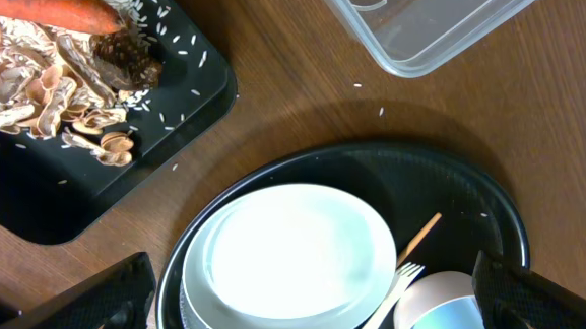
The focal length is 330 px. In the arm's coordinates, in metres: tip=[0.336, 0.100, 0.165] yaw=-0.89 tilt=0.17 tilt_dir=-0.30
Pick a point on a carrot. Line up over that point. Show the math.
Carrot: at (52, 8)
Spot straight below the gripper: (283, 115)
Error right in the image ~ -0.129 m
Error up in the image ~ 0.073 m
Image right, in the arm's axes = (cos(yaw), sin(yaw)) = (cos(-0.89), sin(-0.89)) = (0.629, -0.777)
Image up, in the arm's axes = (-sin(yaw), cos(yaw)) = (0.777, 0.629)
Move = error right * image right + error up * image up = -0.129 * (0.629, -0.777) + 0.073 * (0.777, 0.629) = (-0.024, 0.146) m
New position = tip + move = (0.336, 0.100) + (-0.024, 0.146) = (0.312, 0.246) m
Distance to move = sqrt((-0.024)**2 + 0.146**2) = 0.148 m
Lined up already (within 0.02 m)? 0.148 >= 0.02, so no
